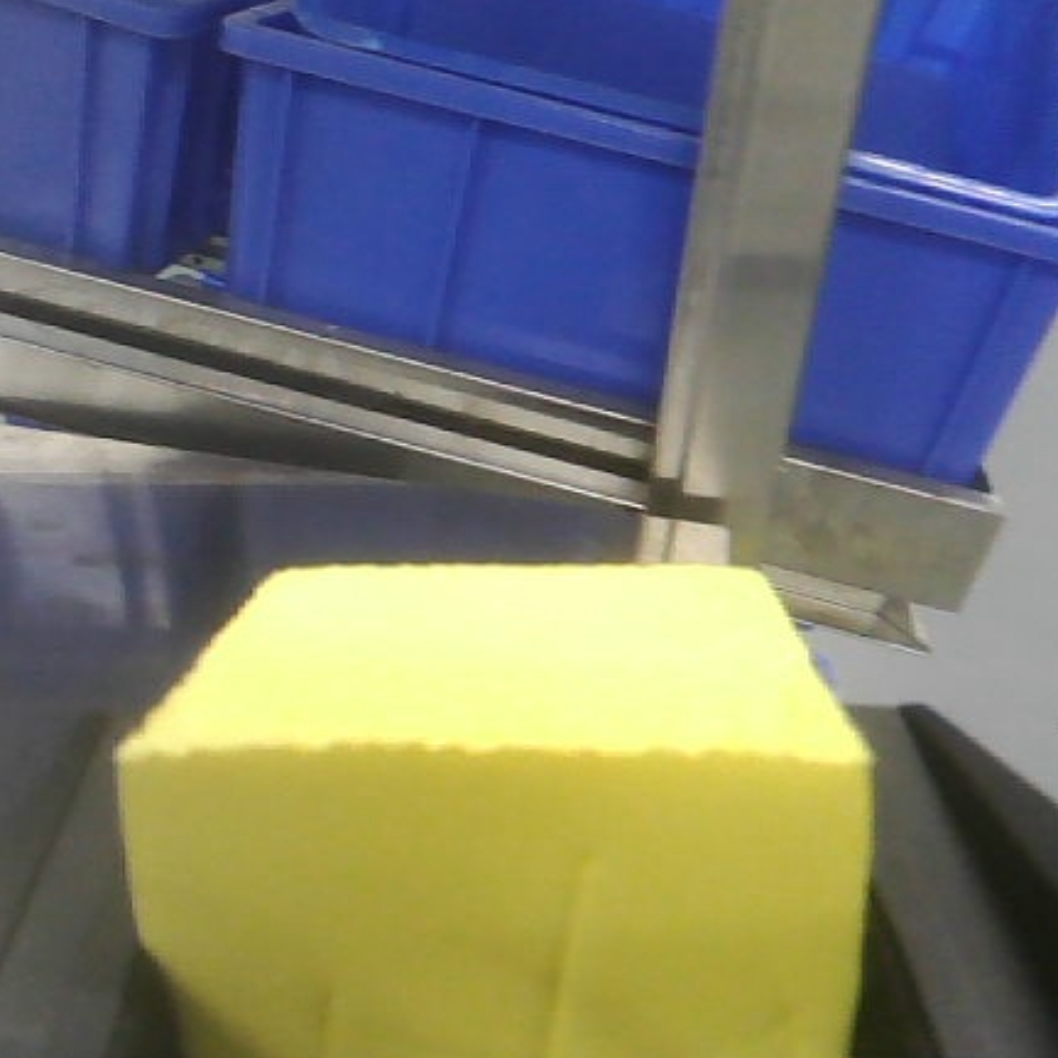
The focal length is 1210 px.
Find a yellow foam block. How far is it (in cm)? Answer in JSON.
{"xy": [473, 826], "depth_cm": 7.8}
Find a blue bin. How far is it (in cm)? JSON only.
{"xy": [18, 79], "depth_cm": 65.6}
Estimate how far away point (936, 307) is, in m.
0.646
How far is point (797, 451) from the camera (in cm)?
67.2
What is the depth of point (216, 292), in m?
0.688
